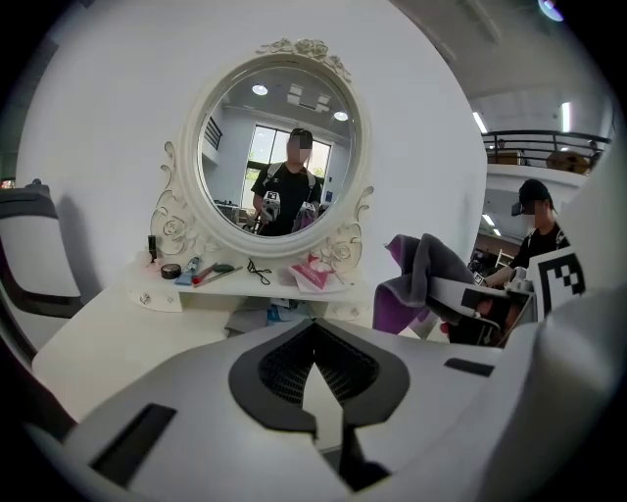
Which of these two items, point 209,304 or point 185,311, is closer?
point 185,311

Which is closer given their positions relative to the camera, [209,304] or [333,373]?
[333,373]

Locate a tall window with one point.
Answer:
(265, 148)

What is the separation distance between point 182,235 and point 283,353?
1.390ft

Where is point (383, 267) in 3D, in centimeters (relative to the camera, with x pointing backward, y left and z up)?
(-57.1, -29.2, -7.2)

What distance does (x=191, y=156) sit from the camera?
0.27 metres

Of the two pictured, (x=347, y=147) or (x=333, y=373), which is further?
(x=347, y=147)

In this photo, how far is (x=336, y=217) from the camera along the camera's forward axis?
0.43 metres

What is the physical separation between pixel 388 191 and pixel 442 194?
0.40 metres

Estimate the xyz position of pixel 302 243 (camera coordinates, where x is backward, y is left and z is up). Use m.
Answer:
(-0.420, 0.029, 0.017)

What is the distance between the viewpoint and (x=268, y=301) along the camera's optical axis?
1.283ft

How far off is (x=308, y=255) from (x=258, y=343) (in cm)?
37.7

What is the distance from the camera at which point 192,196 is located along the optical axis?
0.30 m

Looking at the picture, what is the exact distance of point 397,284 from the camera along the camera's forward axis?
15.1cm

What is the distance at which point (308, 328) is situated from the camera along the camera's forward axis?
0.306ft

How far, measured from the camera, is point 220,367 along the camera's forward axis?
48 millimetres

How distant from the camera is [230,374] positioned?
45mm

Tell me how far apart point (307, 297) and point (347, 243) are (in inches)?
8.64
